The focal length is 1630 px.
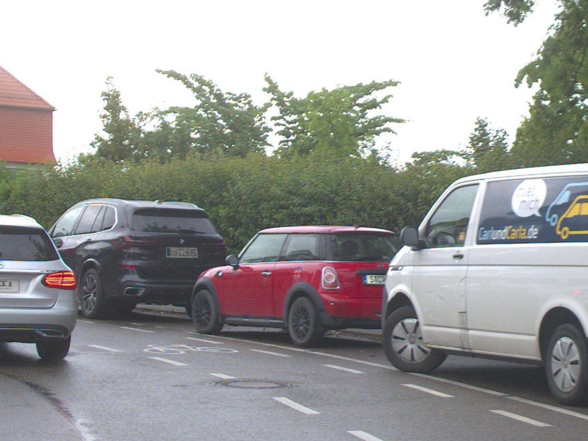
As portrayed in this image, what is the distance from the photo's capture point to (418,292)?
621 inches

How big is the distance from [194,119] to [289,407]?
2264 cm

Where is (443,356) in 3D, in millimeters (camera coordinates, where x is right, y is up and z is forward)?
(1410, -1279, 15349)

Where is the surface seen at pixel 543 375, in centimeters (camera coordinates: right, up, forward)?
(212, -131, 1380)

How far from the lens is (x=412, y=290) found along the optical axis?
15.8 meters

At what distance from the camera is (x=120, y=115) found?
36.7 metres

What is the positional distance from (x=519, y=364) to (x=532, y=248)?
102 cm

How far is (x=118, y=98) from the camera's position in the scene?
120 ft

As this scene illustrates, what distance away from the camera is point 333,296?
1864cm

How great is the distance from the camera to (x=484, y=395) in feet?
48.5

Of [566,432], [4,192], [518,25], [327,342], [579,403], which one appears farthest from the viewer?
[4,192]

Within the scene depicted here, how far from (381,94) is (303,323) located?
1823cm

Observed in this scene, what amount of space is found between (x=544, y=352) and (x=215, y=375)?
3.83 metres

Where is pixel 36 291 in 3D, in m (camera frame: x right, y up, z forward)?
(-2.37, -0.65, 15.08)

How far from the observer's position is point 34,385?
14783mm

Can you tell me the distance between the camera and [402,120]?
35.2 meters

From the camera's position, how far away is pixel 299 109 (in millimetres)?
36343

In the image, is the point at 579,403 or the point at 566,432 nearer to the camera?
the point at 566,432

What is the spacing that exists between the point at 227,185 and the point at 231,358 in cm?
1162

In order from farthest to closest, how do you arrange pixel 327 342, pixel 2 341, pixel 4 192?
pixel 4 192, pixel 327 342, pixel 2 341

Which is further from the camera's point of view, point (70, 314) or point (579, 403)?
point (70, 314)

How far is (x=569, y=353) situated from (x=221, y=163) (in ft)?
76.0

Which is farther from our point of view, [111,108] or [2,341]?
[111,108]
